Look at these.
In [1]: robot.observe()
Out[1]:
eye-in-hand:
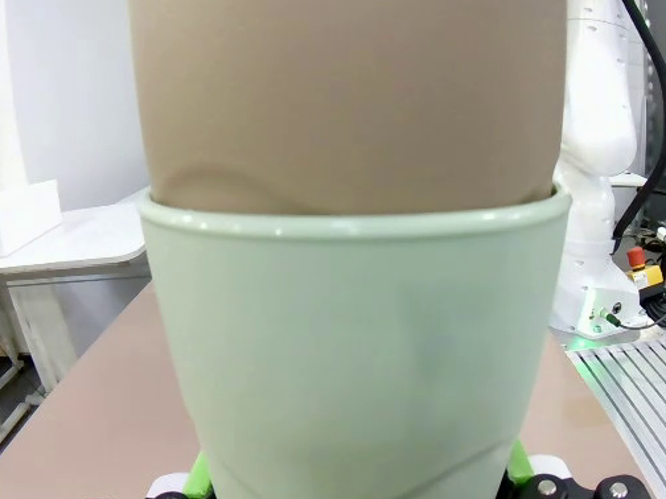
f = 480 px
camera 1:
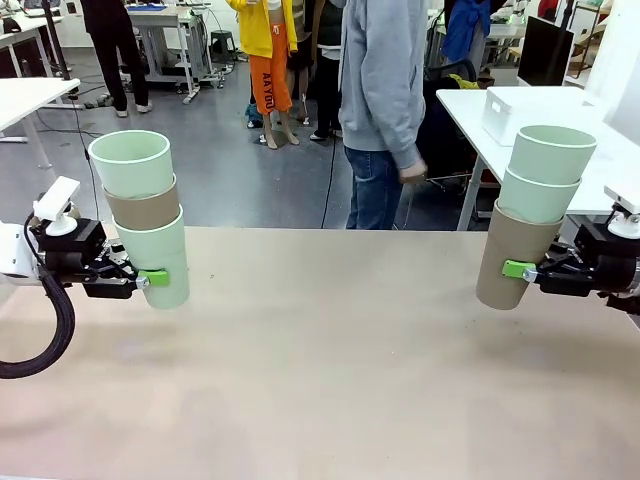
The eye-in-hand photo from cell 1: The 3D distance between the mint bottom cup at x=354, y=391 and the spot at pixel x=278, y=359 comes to 0.01 m.
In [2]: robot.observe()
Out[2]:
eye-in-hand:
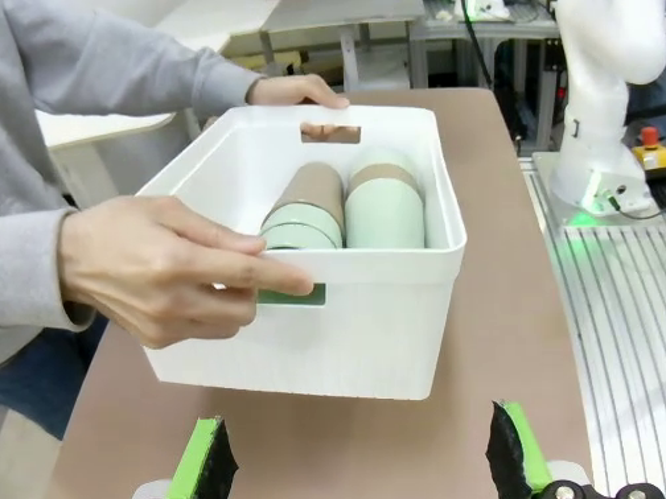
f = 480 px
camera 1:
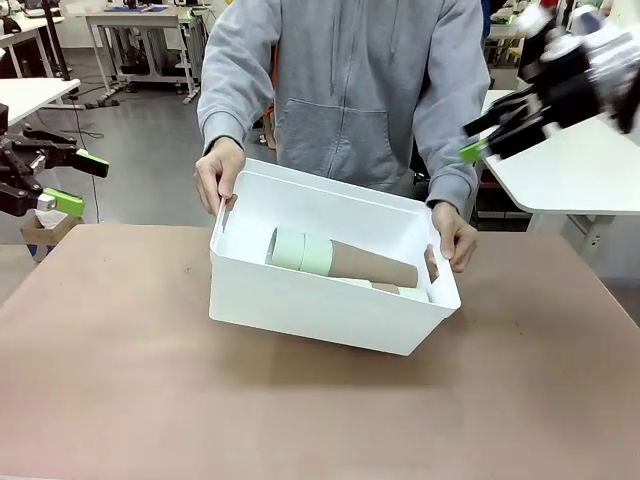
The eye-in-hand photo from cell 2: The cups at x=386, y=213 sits 0.45 m from the camera.
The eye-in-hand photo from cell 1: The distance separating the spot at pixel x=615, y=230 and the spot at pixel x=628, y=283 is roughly 0.11 m.
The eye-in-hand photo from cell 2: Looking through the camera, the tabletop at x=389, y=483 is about 0.42 m away.
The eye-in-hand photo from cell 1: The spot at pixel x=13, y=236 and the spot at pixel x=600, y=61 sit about 1.46 m from each other.
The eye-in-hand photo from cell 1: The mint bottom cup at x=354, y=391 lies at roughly 0.06 m from the camera.
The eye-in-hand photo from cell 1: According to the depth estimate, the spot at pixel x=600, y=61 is 0.63 m from the camera.
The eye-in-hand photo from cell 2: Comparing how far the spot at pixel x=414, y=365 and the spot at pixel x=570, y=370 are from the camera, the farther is the spot at pixel x=570, y=370.
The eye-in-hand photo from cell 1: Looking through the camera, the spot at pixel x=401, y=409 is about 0.07 m away.
